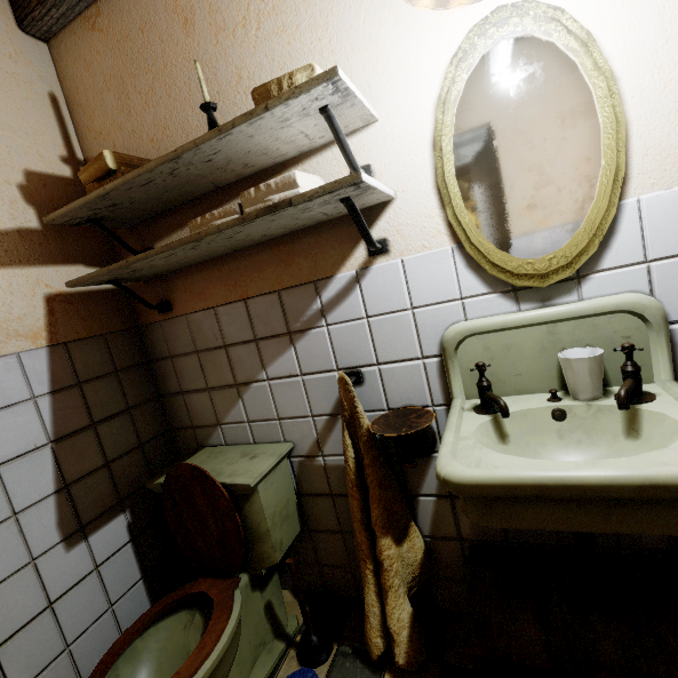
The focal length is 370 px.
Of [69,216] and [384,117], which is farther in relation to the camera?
[69,216]

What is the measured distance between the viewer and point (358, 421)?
1.35m

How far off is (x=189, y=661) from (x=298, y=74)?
178cm

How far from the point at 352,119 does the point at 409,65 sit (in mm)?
242

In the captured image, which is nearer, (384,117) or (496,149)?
(496,149)

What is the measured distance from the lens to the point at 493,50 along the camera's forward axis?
3.37 feet

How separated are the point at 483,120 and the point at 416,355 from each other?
0.76 m

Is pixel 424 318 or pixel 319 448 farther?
pixel 319 448

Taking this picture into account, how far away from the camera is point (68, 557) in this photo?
1.43 metres

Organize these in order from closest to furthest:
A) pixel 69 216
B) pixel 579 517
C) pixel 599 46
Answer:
1. pixel 579 517
2. pixel 599 46
3. pixel 69 216

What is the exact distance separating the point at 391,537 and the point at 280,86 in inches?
59.8

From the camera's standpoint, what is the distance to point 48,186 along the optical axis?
1.59 metres

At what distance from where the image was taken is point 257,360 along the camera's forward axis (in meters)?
1.62

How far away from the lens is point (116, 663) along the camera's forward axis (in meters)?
1.29

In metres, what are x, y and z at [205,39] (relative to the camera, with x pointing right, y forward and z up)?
(-0.50, 1.38, 1.13)

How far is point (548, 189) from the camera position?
1.05 metres

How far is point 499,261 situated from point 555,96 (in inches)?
17.9

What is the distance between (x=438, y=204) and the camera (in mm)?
1201

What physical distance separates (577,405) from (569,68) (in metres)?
0.92

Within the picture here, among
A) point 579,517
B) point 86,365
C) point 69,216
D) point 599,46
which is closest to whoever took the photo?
point 579,517

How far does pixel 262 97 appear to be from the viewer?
1.05 meters

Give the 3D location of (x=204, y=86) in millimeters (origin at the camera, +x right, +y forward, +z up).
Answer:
(-458, 1245, 858)

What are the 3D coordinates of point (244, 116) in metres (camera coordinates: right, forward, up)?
(-0.26, 1.01, 0.62)
